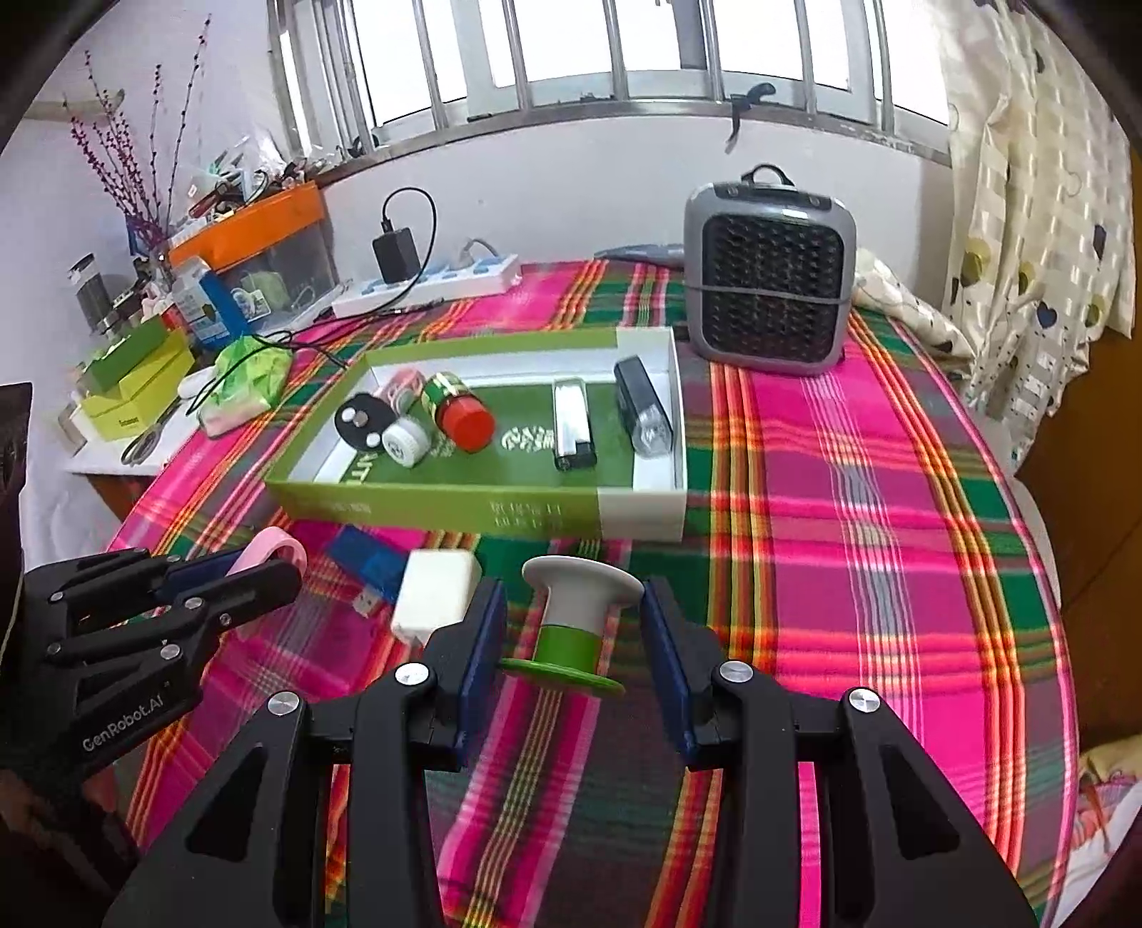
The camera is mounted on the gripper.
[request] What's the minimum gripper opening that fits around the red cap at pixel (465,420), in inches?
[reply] 1.3 inches
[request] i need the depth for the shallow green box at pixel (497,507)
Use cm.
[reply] 19.9 centimeters
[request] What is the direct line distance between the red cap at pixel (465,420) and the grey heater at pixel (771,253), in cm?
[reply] 21.4 centimeters
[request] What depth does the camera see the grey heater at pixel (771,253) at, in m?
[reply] 0.225 meters
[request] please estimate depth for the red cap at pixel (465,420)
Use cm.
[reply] 24.5 centimeters
